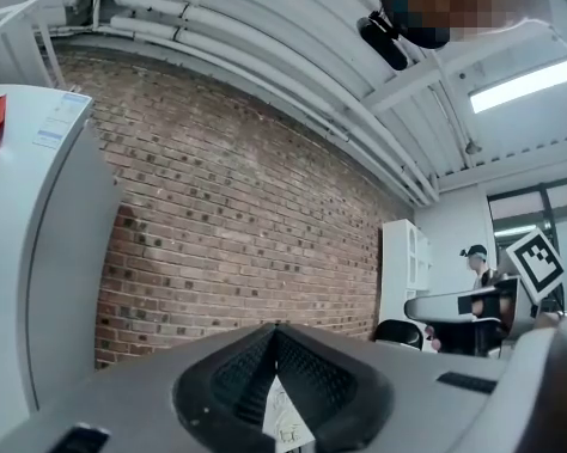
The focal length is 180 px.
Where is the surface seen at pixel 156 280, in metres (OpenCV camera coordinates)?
(-0.588, 0.245, 0.701)

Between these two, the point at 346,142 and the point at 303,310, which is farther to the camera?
the point at 346,142

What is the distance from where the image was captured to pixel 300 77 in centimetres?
113.5

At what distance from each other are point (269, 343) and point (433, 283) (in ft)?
9.524

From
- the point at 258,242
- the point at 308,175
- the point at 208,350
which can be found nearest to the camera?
the point at 208,350

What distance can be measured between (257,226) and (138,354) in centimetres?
92.4

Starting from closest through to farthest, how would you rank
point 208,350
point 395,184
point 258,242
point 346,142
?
point 208,350, point 258,242, point 346,142, point 395,184

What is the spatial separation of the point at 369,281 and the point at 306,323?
0.834 m

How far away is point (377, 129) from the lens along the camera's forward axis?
4.515ft

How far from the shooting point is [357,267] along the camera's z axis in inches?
60.69

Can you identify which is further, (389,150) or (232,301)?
(389,150)

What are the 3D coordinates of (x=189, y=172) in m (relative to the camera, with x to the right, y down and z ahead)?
(-0.496, -0.294, 0.879)

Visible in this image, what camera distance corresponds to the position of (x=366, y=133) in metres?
1.508

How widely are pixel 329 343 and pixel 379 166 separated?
2.169m

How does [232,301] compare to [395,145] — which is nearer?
[232,301]

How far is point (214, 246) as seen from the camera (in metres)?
0.893

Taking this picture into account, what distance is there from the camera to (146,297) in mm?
661

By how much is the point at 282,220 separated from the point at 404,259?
1.235 meters

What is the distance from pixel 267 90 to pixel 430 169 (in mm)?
2558

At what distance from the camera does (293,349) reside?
9.2 centimetres

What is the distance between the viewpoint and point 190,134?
2.995ft

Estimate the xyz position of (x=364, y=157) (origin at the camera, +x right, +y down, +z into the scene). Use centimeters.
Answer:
(86.7, -74.7, 182.4)

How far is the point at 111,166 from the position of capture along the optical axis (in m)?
0.653
